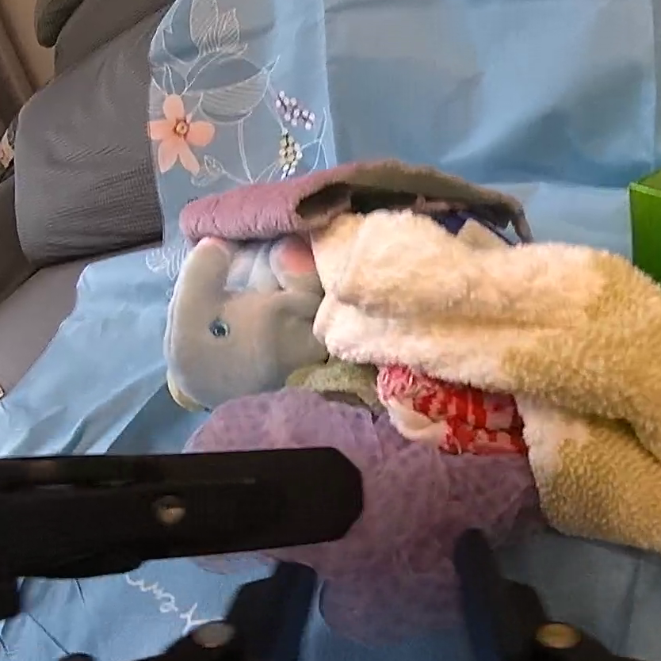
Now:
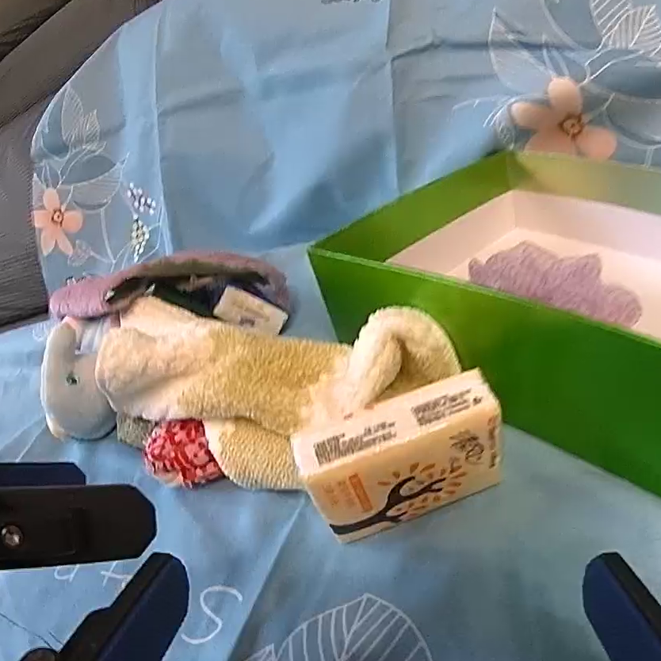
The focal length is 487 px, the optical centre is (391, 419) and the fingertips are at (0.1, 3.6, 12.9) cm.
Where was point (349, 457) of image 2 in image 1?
out of view
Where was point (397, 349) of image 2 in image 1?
out of view
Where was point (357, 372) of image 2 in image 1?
out of view
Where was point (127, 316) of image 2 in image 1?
[329, 239]
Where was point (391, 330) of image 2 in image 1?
out of view
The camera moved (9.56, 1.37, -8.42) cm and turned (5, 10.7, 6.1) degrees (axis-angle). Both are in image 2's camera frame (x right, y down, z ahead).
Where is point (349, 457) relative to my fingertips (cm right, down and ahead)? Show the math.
Same point in image 1: out of view, so can't triangulate
Estimated depth: about 16.0 cm
Right of the camera = (x - centre x) * depth / focal length = (349 - 391) * 16.0 / 487 = -1.4 cm
Down from the camera = (y - centre y) * depth / focal length = (457 - 419) * 16.0 / 487 = 1.2 cm
Offset = (right, down, depth) - fingertips = (-1.4, 1.2, 16.0) - (0.1, 3.6, 12.9) = (-1.5, -2.4, 3.1) cm
If I closed now, would that point be between the fingertips? no
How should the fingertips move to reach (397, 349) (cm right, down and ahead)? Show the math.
Same point in image 1: out of view, so can't triangulate
Estimated depth: about 20.1 cm
Right of the camera = (x - centre x) * depth / focal length = (397 - 391) * 20.1 / 487 = 0.2 cm
Down from the camera = (y - centre y) * depth / focal length = (349 - 419) * 20.1 / 487 = -2.9 cm
Offset = (right, down, depth) - fingertips = (0.2, -2.9, 20.1) - (0.1, 3.6, 12.9) = (0.1, -6.5, 7.2) cm
If I closed now, would that point be between the fingertips? no
